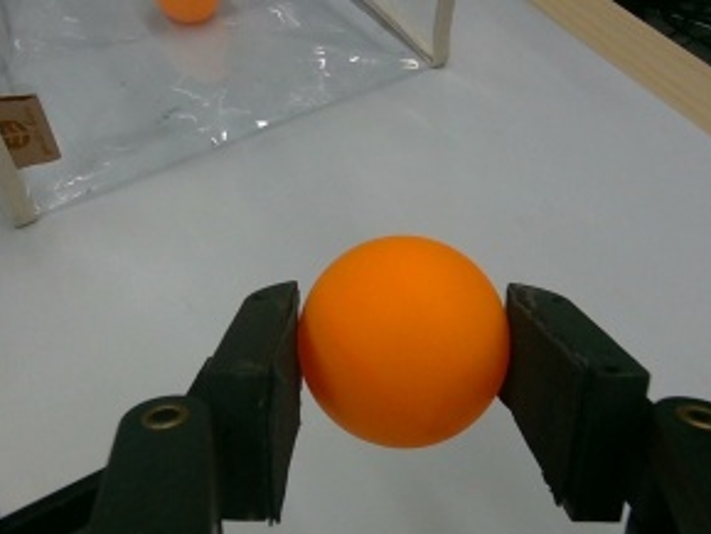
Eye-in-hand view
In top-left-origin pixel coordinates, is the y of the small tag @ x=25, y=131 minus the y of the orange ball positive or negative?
negative
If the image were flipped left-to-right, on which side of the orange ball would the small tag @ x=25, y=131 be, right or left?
right
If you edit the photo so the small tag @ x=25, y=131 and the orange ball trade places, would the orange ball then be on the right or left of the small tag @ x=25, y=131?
left
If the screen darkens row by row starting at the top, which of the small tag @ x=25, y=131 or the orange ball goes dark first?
the small tag
